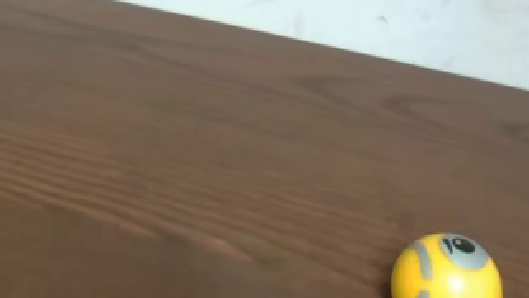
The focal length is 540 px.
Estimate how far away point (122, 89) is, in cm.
47.8
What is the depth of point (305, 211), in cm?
37.8
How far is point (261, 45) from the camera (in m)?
0.593
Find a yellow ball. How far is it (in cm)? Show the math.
Pixel: (444, 275)
Edges: (391, 287), (500, 287)
Size in pixels = 500 - 391 = 109 px
Actual size: about 5.6 cm
Distance from the camera = focal length * actual size / size in pixels = 540 * 5.6 / 109 = 27.7 cm
